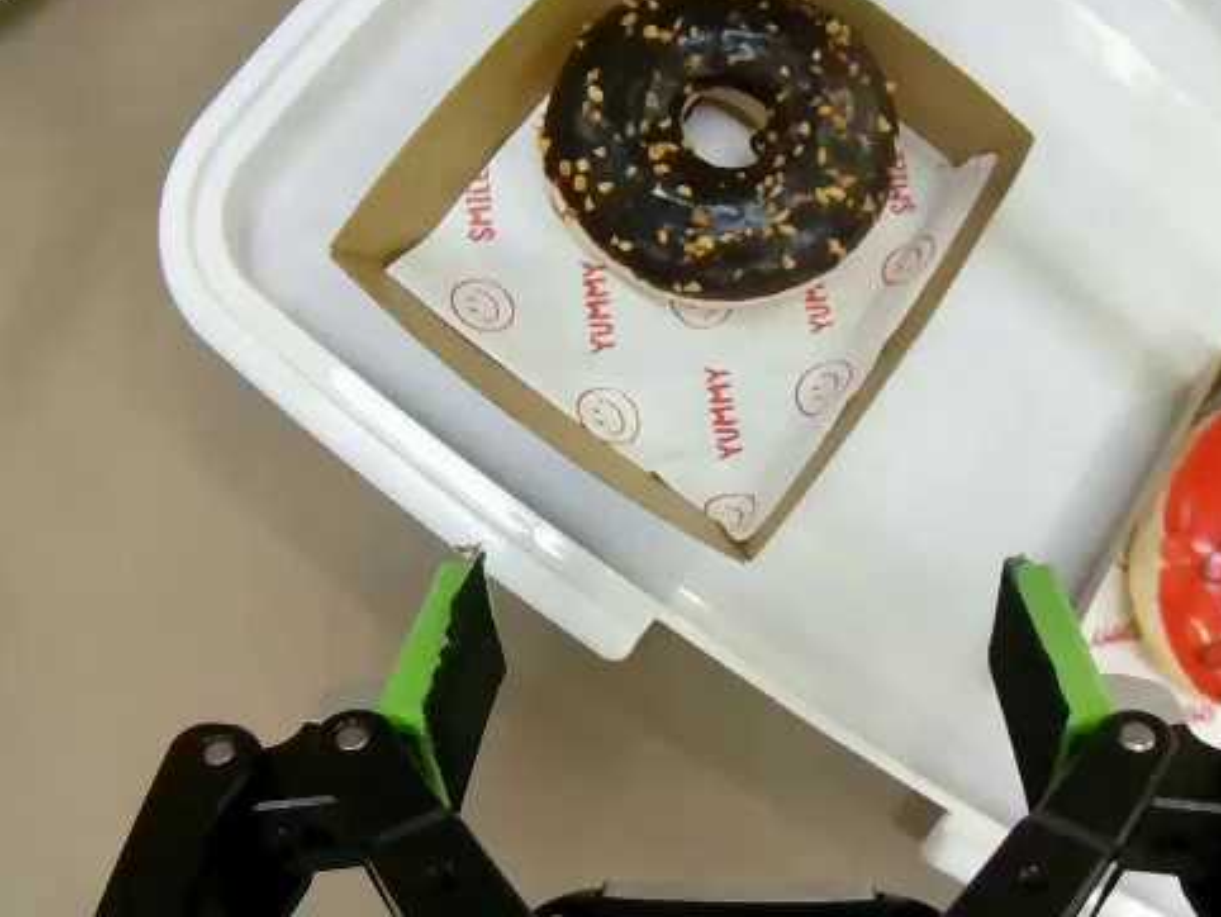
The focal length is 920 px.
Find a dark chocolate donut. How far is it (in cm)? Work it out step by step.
Position in the image: (700, 231)
Edge pixels: (552, 98), (887, 179)
Size in the image = √((887 − 552)² + (179 − 98)²) = 345 px
True size ≈ 8.8 cm
Distance = focal length × true size / size in the image = 920 × 8.8 / 345 = 23.5 cm
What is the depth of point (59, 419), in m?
0.23
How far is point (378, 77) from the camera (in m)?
0.24
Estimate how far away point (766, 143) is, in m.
0.23
